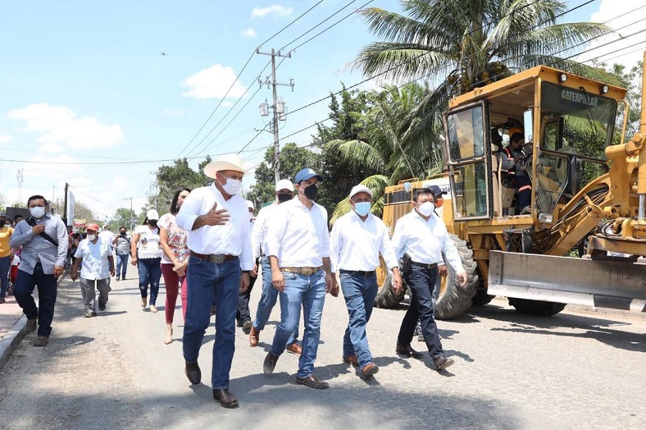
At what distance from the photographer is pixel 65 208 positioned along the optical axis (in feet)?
106

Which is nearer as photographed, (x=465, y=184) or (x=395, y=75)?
(x=465, y=184)

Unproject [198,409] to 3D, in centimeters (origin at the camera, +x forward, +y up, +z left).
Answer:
(433, -149, 95)

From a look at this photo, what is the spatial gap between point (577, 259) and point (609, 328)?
1709 mm

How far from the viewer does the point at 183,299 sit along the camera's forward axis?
6678 mm

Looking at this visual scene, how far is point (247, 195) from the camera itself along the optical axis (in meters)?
39.5

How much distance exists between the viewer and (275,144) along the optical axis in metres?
28.4

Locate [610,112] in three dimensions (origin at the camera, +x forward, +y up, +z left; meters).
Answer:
(8.38, 1.50, -4.21)

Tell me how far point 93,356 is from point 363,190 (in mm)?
3562

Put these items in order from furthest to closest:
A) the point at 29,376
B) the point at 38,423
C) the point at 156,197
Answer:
1. the point at 156,197
2. the point at 29,376
3. the point at 38,423

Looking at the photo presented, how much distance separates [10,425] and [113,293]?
9712mm

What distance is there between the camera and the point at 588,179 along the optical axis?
8.52m

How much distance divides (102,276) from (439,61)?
1147 centimetres

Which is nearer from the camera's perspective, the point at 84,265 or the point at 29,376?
the point at 29,376

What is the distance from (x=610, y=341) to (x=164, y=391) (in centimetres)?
548

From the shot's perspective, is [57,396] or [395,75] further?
[395,75]

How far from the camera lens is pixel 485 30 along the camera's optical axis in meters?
16.5

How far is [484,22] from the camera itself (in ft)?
54.1

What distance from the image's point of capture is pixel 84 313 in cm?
985

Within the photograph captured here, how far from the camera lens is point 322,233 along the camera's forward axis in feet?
17.1

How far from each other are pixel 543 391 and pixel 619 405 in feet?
1.88

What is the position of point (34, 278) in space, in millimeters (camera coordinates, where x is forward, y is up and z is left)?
(6677, -754, 3419)

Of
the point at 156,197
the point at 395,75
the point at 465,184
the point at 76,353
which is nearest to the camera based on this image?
the point at 76,353
